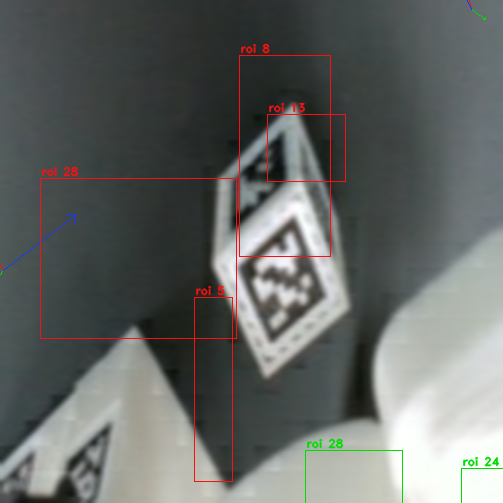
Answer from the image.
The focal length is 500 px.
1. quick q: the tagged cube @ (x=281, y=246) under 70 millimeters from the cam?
no
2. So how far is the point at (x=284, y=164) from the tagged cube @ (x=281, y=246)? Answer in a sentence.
In the real scene, the point at (x=284, y=164) and the tagged cube @ (x=281, y=246) are separated by 15 millimeters, point to point.
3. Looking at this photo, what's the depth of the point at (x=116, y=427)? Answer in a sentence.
The photo places the point at (x=116, y=427) at a depth of 169 millimeters.
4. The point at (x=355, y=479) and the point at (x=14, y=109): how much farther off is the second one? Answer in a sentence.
How much farther the point at (x=14, y=109) is than the point at (x=355, y=479) from the camera: 66 millimeters.
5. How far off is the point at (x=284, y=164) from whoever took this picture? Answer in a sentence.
As far as I can tell, the point at (x=284, y=164) is 152 millimeters from the camera.
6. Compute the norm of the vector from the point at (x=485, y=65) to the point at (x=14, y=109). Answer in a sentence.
The estimated distance from the point at (x=14, y=109) to the point at (x=485, y=65) is 153 millimeters.
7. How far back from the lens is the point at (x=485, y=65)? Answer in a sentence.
The distance between the lens and the point at (x=485, y=65) is 162 millimeters.
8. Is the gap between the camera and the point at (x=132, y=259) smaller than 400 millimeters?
yes
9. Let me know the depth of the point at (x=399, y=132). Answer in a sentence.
The point at (x=399, y=132) lies at roughly 169 millimeters from the camera.
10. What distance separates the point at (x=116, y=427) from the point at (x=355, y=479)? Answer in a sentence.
The real-world distance between the point at (x=116, y=427) and the point at (x=355, y=479) is approximately 96 millimeters.
